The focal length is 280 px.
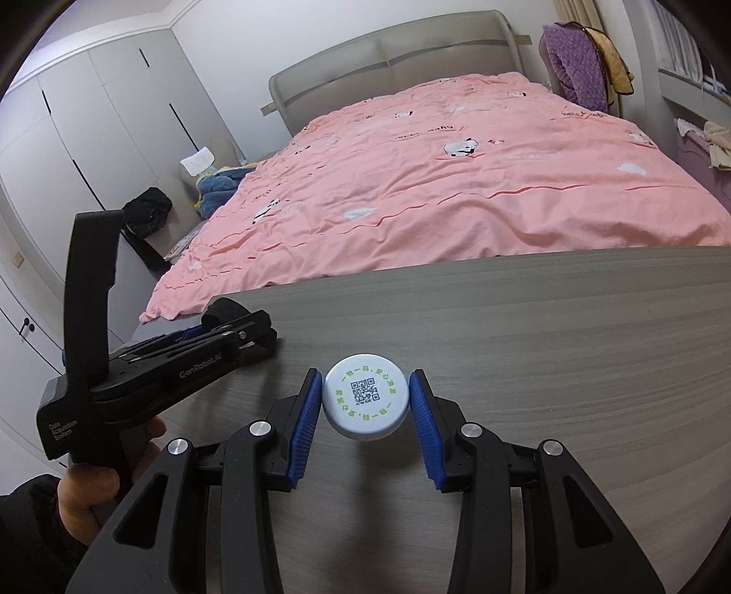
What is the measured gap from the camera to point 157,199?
1.269 m

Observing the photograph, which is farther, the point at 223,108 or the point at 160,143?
the point at 223,108

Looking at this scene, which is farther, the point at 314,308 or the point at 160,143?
the point at 160,143

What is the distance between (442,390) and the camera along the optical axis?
142 mm

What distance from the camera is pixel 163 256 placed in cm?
139.1

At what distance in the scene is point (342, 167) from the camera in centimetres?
74.0

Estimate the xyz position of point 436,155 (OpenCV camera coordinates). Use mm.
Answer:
(168, -357, 584)

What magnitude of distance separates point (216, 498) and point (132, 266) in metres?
1.850

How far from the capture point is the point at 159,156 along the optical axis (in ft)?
4.718

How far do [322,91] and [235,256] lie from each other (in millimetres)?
1769

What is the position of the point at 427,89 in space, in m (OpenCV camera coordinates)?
(0.392, -1.378, 1.365)

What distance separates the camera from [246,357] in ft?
0.691

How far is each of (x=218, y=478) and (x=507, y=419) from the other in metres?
0.125

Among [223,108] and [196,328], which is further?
[223,108]

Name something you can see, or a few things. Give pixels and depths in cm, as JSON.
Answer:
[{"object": "white bottle cap", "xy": [366, 395], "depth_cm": 11.6}, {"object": "table", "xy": [570, 343], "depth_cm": 12.6}]

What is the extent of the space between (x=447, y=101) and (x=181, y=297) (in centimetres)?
142.0

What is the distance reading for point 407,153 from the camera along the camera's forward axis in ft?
2.120

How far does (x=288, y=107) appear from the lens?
1757mm
